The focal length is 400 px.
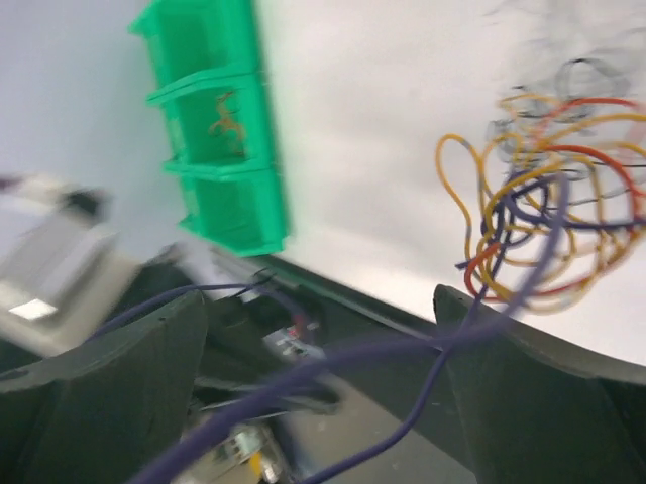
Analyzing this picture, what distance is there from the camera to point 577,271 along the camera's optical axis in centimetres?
28.0

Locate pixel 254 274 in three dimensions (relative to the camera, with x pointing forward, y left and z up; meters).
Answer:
(0.718, 0.126, -0.050)

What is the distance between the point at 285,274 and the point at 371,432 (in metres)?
0.268

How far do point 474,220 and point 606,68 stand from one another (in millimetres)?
138

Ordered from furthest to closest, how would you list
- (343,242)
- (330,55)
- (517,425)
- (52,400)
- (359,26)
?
(343,242) → (330,55) → (359,26) → (517,425) → (52,400)

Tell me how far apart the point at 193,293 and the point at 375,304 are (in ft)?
1.195

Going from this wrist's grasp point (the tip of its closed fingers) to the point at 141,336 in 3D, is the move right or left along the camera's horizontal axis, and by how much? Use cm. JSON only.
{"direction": "left", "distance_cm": 4.3}

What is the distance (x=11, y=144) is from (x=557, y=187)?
0.773 m

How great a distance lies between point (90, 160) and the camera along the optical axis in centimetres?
70.5

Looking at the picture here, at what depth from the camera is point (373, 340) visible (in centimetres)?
49.8

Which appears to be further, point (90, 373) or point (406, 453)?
point (406, 453)

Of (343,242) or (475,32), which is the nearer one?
(475,32)

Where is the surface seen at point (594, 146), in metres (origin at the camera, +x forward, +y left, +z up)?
(0.249, -0.172, 0.064)

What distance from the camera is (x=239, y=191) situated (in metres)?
0.680

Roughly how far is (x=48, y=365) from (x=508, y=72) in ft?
1.013

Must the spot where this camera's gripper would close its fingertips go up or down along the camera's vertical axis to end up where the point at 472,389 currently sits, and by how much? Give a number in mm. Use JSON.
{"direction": "down", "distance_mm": 23}

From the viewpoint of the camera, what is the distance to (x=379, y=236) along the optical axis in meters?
0.437

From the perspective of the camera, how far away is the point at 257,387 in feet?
0.705

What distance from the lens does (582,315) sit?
0.287 meters

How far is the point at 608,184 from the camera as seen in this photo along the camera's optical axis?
249mm

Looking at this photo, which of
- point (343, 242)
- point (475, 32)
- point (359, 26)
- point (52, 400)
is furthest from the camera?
point (343, 242)

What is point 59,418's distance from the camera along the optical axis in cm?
6.5

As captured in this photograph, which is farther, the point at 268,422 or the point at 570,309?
the point at 268,422

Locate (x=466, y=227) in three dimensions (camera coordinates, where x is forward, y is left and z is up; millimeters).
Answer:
(343, -125, 18)

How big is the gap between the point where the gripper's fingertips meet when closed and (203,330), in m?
0.045

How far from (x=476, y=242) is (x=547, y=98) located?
4.91 inches

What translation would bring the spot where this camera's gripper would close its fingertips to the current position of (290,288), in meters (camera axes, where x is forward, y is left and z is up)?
(0.481, 0.053, -0.049)
